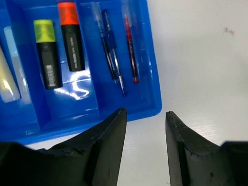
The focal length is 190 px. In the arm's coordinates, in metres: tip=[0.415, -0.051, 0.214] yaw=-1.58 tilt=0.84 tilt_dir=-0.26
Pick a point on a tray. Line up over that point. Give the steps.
Tray: pixel (148, 71)
Spot straight below the gripper: (120, 93)
Offset right in the image ≈ 0.033 m
Offset up in the image ≈ 0.037 m
Image right, in the arm's axes = (cos(yaw), sin(yaw)) = (cos(-1.58), sin(-1.58)) = (-0.009, -1.000)
Image up, in the arm's axes = (-sin(yaw), cos(yaw)) = (1.000, -0.009)
Move = offset right × image right + offset up × image up = 0.033 × (-0.009, -1.000) + 0.037 × (1.000, -0.009) = (0.037, -0.033) m
New position = tip + move = (0.415, -0.051) + (0.037, -0.033) = (0.452, -0.084) m
Distance to move = √(0.037² + (-0.033)²) = 0.050 m
Already lined up (within 0.02 m)? 0.050 ≥ 0.02, so no
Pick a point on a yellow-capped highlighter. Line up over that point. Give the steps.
Yellow-capped highlighter: pixel (47, 55)
Spot straight below the gripper: (120, 93)
Offset right in the image ≈ -0.113 m
Offset up in the image ≈ 0.062 m
Image right, in the arm's axes = (cos(yaw), sin(yaw)) = (cos(-1.58), sin(-1.58)) = (-0.009, -1.000)
Image up, in the arm's axes = (-sin(yaw), cos(yaw)) = (1.000, -0.009)
Move = offset right × image right + offset up × image up = -0.113 × (-0.009, -1.000) + 0.062 × (1.000, -0.009) = (0.063, 0.112) m
New position = tip + move = (0.415, -0.051) + (0.063, 0.112) = (0.478, 0.061) m
Distance to move = √(0.063² + 0.112²) = 0.129 m
Already lined up (within 0.02 m)? 0.129 ≥ 0.02, so no
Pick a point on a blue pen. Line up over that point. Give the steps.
Blue pen: pixel (112, 46)
Spot straight below the gripper: (120, 93)
Offset right in the image ≈ -0.015 m
Offset up in the image ≈ 0.080 m
Image right, in the arm's axes = (cos(yaw), sin(yaw)) = (cos(-1.58), sin(-1.58)) = (-0.009, -1.000)
Image up, in the arm's axes = (-sin(yaw), cos(yaw)) = (1.000, -0.009)
Move = offset right × image right + offset up × image up = -0.015 × (-0.009, -1.000) + 0.080 × (1.000, -0.009) = (0.080, 0.014) m
New position = tip + move = (0.415, -0.051) + (0.080, 0.014) = (0.495, -0.037) m
Distance to move = √(0.080² + 0.014²) = 0.081 m
Already lined up (within 0.02 m)? 0.081 ≥ 0.02, so no
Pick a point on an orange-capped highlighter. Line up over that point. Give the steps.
Orange-capped highlighter: pixel (69, 36)
Spot straight below the gripper: (120, 93)
Offset right in the image ≈ -0.080 m
Offset up in the image ≈ 0.092 m
Image right, in the arm's axes = (cos(yaw), sin(yaw)) = (cos(-1.58), sin(-1.58)) = (-0.009, -1.000)
Image up, in the arm's axes = (-sin(yaw), cos(yaw)) = (1.000, -0.009)
Move = offset right × image right + offset up × image up = -0.080 × (-0.009, -1.000) + 0.092 × (1.000, -0.009) = (0.093, 0.079) m
New position = tip + move = (0.415, -0.051) + (0.093, 0.079) = (0.508, 0.028) m
Distance to move = √(0.093² + 0.079²) = 0.122 m
Already lined up (within 0.02 m)? 0.122 ≥ 0.02, so no
